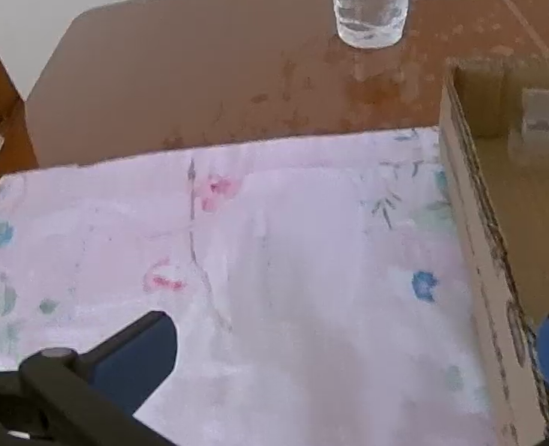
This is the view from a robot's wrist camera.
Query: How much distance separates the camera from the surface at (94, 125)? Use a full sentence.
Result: Relative to the camera, the surface at (94, 125) sits at a depth of 43.8 cm.
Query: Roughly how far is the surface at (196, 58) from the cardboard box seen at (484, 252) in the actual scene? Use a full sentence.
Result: The surface at (196, 58) and the cardboard box seen at (484, 252) are 34.2 cm apart.
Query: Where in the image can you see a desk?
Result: (214, 42)
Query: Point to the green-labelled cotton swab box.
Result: I can't spot any green-labelled cotton swab box.
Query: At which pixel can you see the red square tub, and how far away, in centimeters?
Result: I can't tell, because I don't see any red square tub.
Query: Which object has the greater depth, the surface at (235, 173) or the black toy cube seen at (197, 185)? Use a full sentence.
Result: I don't see any black toy cube in this image.
